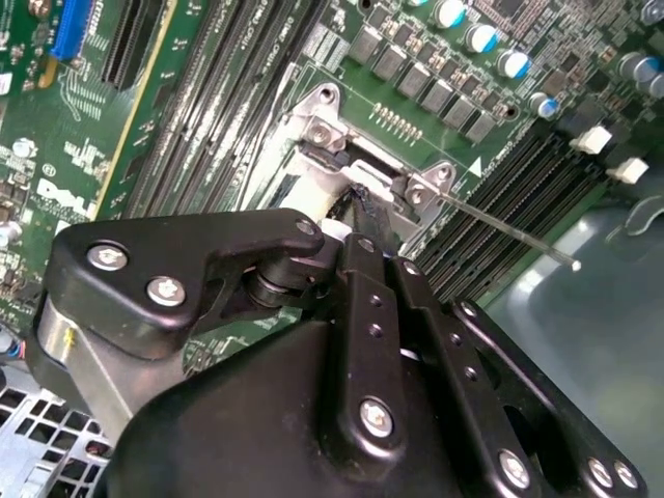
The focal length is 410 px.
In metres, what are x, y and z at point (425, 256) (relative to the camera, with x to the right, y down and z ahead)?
(0.043, 0.005, 0.187)

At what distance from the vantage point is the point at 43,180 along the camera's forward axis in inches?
6.84

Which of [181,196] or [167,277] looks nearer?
[167,277]

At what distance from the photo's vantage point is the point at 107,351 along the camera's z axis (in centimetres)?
7.0

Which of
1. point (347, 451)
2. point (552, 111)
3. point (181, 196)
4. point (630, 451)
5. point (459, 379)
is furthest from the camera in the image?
point (181, 196)

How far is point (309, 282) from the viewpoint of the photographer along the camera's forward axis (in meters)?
0.12

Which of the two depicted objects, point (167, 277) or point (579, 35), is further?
point (579, 35)

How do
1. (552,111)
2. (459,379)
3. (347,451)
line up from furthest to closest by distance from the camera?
(552,111), (459,379), (347,451)

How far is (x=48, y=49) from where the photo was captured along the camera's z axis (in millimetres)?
135

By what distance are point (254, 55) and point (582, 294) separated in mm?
158

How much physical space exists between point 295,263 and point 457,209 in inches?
3.69

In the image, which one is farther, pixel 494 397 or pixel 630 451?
pixel 630 451

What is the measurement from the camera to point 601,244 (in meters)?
0.17

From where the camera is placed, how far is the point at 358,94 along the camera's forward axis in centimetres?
15.3

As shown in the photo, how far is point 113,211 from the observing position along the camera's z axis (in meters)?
0.16

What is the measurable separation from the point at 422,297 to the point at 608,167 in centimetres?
9.3

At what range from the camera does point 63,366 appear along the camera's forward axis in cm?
7.8

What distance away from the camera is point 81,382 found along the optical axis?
73 millimetres

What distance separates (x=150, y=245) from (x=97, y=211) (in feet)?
0.26

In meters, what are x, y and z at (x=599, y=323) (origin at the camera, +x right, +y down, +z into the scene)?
(0.101, 0.029, 0.153)

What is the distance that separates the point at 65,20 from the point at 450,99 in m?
0.13

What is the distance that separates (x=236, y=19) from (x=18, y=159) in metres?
0.11

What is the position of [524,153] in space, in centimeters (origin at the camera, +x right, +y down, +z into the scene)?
(7.6, -3.6, 16.1)
